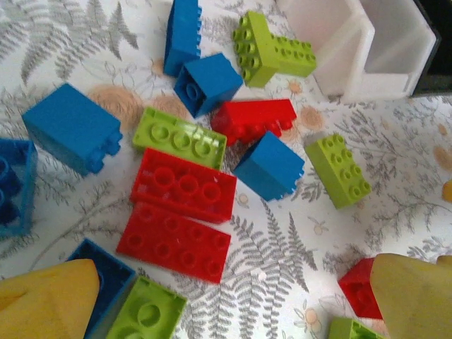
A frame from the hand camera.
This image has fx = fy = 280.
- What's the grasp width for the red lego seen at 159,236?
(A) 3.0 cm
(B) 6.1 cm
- A
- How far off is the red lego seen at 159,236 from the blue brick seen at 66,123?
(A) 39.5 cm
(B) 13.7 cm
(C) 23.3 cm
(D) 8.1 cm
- D
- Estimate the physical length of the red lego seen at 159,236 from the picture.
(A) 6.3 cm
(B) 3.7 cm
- A
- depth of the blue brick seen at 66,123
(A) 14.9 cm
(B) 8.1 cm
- A
